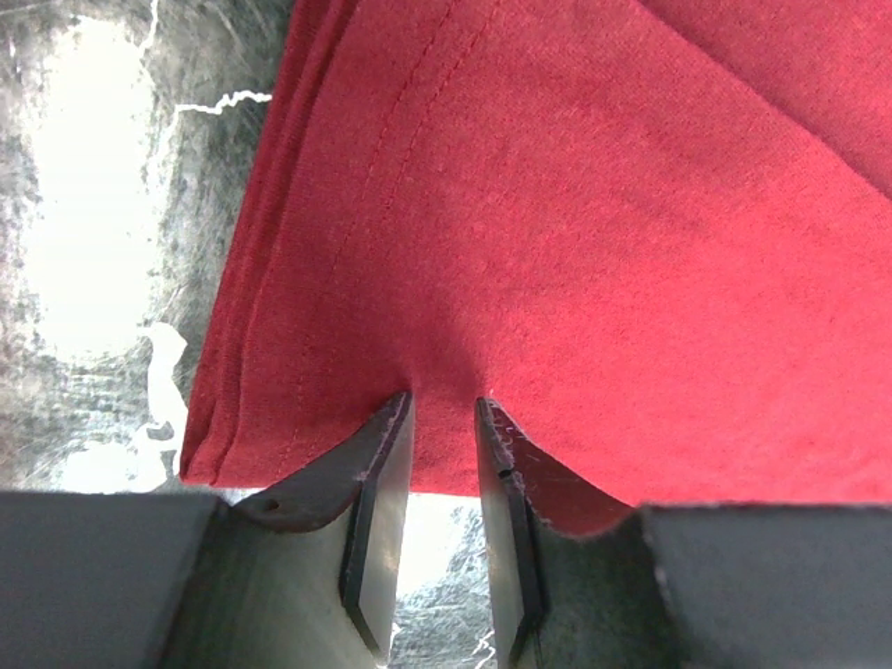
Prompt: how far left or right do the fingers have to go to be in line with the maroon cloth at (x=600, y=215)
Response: Centering the tool tip on the maroon cloth at (x=600, y=215) calls for a sideways translation of 1.5 in to the right.

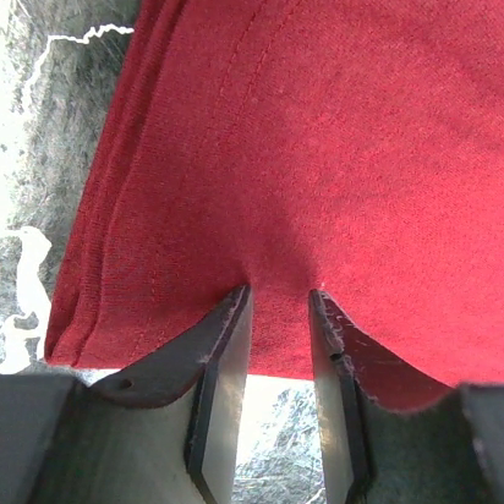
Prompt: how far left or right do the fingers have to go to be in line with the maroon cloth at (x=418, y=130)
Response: Centering the tool tip on the maroon cloth at (x=418, y=130) calls for a sideways translation of 1.6 in to the right.

